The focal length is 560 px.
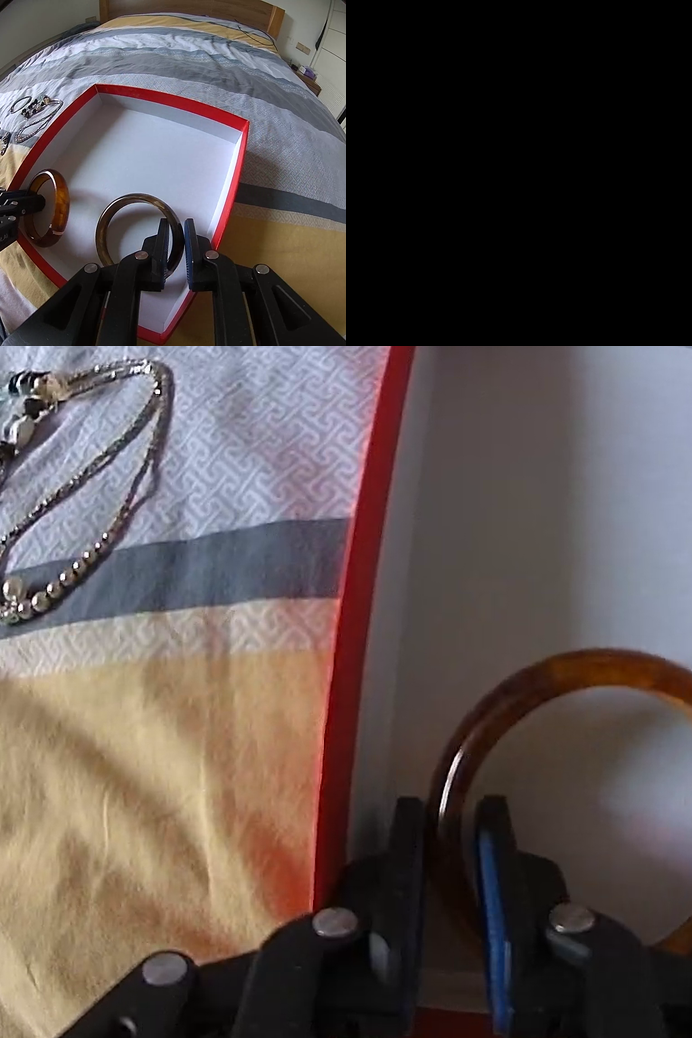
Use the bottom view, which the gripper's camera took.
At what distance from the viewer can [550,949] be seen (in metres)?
0.072

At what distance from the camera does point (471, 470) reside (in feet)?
0.456

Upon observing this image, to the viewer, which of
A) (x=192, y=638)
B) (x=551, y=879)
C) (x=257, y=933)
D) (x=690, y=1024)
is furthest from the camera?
(x=192, y=638)

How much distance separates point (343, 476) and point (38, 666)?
104mm

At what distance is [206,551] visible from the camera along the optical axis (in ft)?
0.482

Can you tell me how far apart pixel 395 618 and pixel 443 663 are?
15mm

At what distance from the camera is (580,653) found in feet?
0.367

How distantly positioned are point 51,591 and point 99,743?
52 mm

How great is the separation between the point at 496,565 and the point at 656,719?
0.178 feet

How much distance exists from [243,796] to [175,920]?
0.116ft

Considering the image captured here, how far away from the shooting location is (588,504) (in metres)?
0.131

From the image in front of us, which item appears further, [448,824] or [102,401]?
[102,401]

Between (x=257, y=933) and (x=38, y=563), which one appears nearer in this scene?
(x=257, y=933)

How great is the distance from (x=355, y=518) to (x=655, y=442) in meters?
0.101

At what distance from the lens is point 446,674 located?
0.125m

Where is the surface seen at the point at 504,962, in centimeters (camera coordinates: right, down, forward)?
(2.1, 3.8, 6.9)

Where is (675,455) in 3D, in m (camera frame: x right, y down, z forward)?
(0.094, -0.070, 0.131)

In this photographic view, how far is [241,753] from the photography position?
129 mm

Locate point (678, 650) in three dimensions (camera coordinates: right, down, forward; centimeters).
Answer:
(8.1, -1.0, 11.8)

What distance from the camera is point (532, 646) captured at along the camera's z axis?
12.4cm

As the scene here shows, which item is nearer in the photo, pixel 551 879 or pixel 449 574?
pixel 551 879

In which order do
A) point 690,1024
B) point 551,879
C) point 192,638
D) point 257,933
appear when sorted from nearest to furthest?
point 690,1024, point 551,879, point 257,933, point 192,638

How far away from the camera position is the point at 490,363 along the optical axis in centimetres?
14.7
